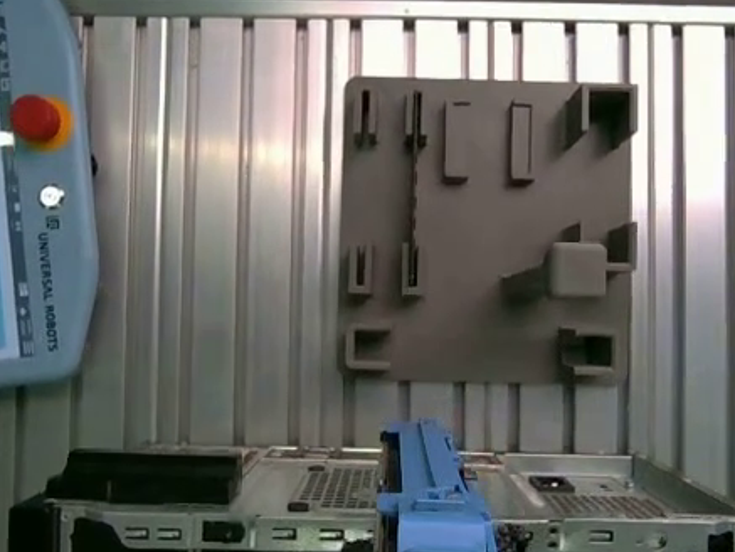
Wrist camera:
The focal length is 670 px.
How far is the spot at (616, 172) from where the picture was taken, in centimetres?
Roughly 47.6 cm.
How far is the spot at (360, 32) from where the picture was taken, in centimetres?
Roughly 50.0 cm.
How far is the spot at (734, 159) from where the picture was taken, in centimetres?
Roughly 48.1 cm.
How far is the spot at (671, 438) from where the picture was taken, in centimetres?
Roughly 46.7 cm.
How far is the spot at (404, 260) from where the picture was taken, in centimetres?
Roughly 45.3 cm.
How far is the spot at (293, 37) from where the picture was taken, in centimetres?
Roughly 49.7 cm.
